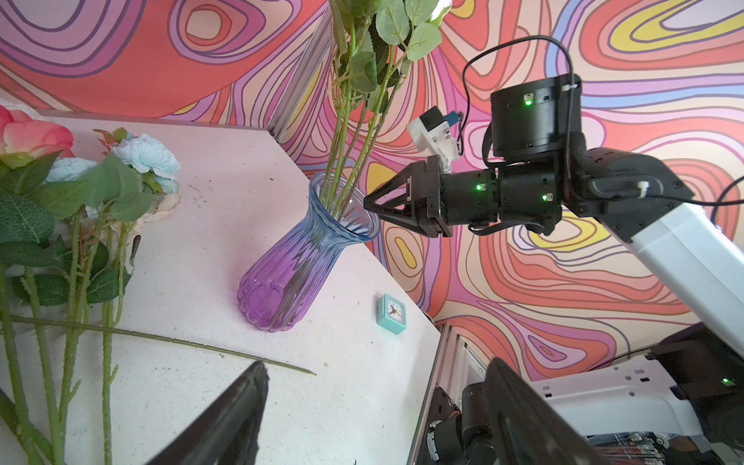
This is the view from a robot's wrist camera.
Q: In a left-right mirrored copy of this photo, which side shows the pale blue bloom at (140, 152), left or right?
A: right
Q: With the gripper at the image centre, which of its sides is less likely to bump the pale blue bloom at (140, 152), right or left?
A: right
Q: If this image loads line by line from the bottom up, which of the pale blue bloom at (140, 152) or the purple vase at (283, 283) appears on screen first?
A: the purple vase
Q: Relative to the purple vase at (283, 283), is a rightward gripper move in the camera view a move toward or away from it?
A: away from
